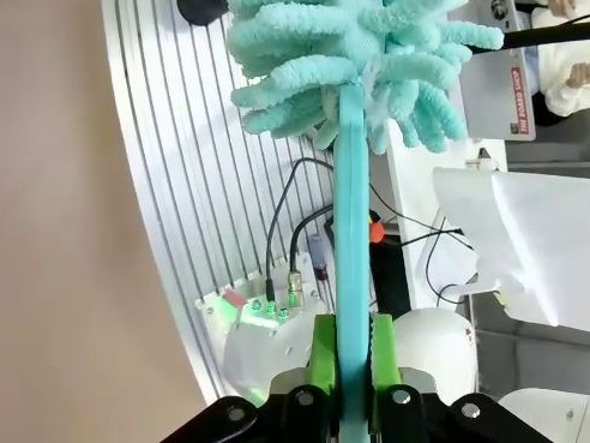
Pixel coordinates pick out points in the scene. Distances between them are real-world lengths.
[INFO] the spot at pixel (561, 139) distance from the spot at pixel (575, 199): 2.2 meters
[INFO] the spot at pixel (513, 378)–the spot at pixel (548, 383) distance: 0.3 meters
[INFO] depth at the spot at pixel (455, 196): 0.7 meters
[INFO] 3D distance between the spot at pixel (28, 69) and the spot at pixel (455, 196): 0.7 meters
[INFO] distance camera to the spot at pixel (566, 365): 2.7 meters
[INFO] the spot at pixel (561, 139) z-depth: 2.3 meters
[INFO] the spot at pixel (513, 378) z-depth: 3.0 meters
